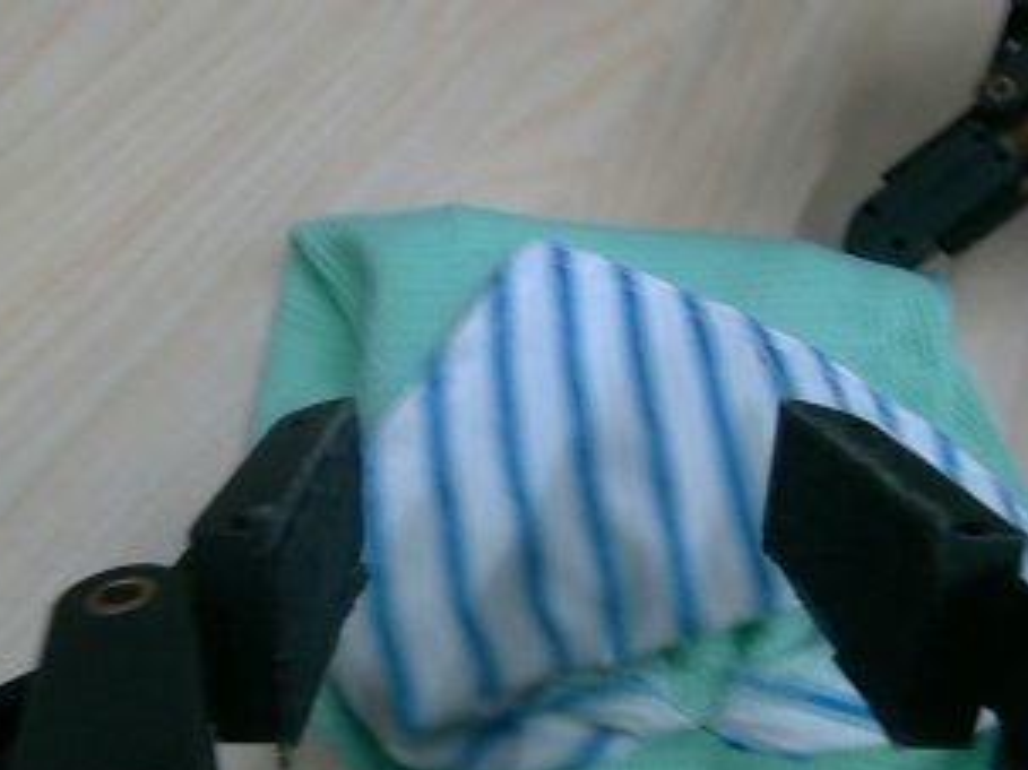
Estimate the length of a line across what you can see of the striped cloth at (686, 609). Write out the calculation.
True span ~ 11.2 cm
Edge pixels: (405, 398), (866, 744)
Span in pixels = sqrt((866 - 405)**2 + (744 - 398)**2) = 576 px
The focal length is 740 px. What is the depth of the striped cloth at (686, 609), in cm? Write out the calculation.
Depth = focal length * true span / span in pixels = 740 * 11.2 / 576 = 14.4 cm
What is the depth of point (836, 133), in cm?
22.1
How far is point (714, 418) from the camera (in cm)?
14.1
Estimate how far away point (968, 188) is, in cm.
17.0
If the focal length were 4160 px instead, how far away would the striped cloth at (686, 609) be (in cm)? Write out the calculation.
Depth = focal length * true span / span in pixels = 4160 * 11.2 / 576 = 80.9 cm
